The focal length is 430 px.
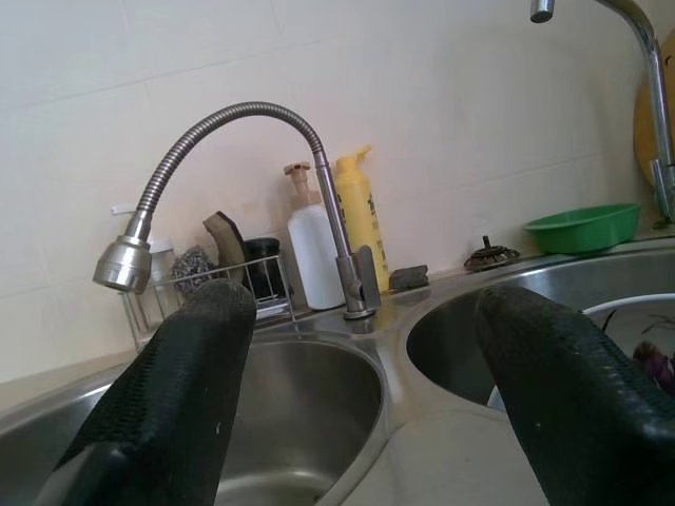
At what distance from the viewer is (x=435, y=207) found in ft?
2.09

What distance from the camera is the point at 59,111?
58.0 cm

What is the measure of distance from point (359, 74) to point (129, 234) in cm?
40.3

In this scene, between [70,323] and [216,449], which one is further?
[70,323]

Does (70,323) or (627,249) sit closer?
(627,249)

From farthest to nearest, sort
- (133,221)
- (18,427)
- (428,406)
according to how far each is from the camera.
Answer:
(18,427)
(133,221)
(428,406)

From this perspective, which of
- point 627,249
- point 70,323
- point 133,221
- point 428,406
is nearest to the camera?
point 428,406

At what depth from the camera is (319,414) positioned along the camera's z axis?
467 millimetres

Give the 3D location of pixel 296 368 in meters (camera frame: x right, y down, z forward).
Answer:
(-0.047, 0.131, 0.489)

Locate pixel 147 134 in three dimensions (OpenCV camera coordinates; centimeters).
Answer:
(-26.3, -16.3, 59.2)

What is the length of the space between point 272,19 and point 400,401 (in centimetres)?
53.9

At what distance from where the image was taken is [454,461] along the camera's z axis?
0.706 ft

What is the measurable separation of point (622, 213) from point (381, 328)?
0.34m

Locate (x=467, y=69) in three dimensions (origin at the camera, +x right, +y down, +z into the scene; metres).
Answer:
(0.189, -0.269, 0.626)

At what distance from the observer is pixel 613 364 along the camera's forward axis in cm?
6.2

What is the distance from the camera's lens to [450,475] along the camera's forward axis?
0.20m

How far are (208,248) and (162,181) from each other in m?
0.23

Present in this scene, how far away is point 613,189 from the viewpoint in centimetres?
67.5

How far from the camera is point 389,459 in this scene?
23.3 cm

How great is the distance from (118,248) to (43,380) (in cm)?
34.8

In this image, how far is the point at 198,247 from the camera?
21.52 inches

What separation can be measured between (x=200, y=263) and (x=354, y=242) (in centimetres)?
20.0

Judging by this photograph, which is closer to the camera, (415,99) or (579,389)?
(579,389)
